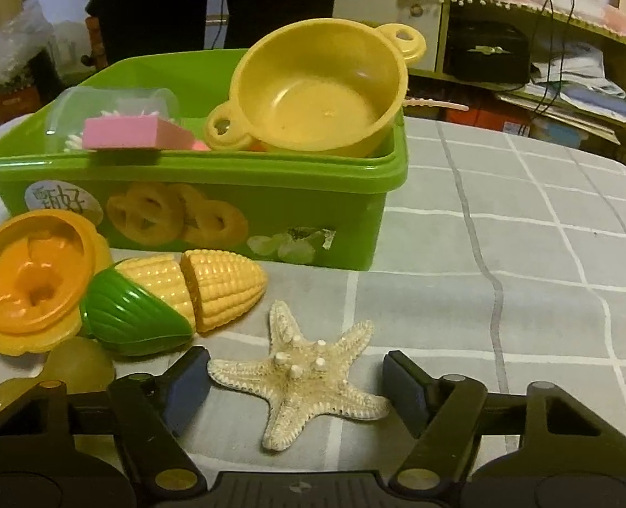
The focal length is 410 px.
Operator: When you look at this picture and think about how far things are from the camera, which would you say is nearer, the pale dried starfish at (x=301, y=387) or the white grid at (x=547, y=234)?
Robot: the pale dried starfish
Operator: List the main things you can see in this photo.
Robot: There is a starfish, a toy corn cob, an orange toy piece, a yellow toy pot, a pink block and a green bin on a checked cloth.
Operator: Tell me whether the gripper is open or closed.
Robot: The gripper is open, with a wide gap between its fingers.
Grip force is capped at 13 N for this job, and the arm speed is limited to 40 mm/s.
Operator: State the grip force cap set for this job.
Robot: The grip force is capped at 13 N.
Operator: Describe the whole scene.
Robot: Several colourful toys and a starfish are on or above a grey cloth with a pattern of lines. A green container holding more items sits behind them, with cluttered shelves in the background. Dark gripper fingers reach in from the bottom edge.
